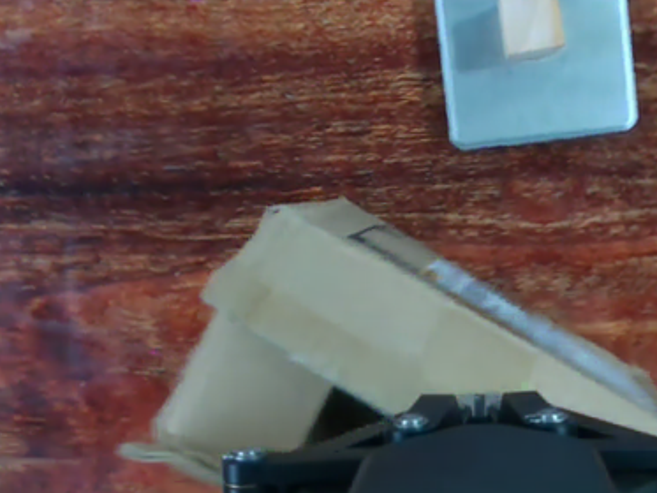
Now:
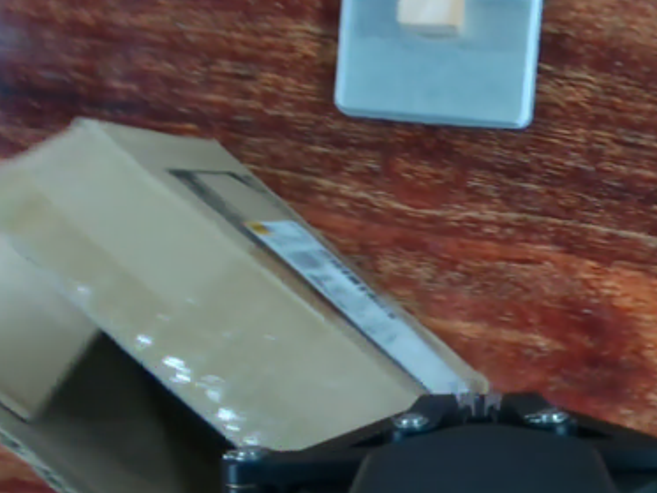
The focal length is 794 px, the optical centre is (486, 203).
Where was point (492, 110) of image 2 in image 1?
[601, 117]
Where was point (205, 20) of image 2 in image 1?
[310, 86]
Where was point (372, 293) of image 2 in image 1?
[527, 312]
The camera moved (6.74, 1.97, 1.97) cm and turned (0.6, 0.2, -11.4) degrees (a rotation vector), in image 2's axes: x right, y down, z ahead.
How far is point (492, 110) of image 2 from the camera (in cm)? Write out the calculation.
Match in image 1: (601, 117)
Lens distortion: small
Corrected for the turn = (601, 117) rotated by (-0.6, -0.2, 11.4) degrees = (612, 149)
Shift in x = 612 − 492 = 120 px
Pixels from centre = 612 − 486 = 126 px
Depth = (focal length × move right − pixels from centre × move ahead) ÷ shift = (794 × 6.74 − 126 × 1.97) ÷ 120 = (5351.56 − 248.22) ÷ 120 = 5103.34 ÷ 120 = 42.5 cm
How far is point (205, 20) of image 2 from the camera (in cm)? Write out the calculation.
Match in image 1: (310, 86)
Lens distortion: small
Corrected for the turn = (310, 86) rotated by (-0.6, -0.2, 11.4) degrees = (333, 62)
Shift in x = 333 − 205 = 128 px
Pixels from centre = 333 − 486 = -153 px
Depth = (focal length × move right − pixels from centre × move ahead) ÷ shift = (794 × 6.74 − (-153) × 1.97) ÷ 128 = (5351.56 − (-301.41)) ÷ 128 = 5652.97 ÷ 128 = 44.2 cm
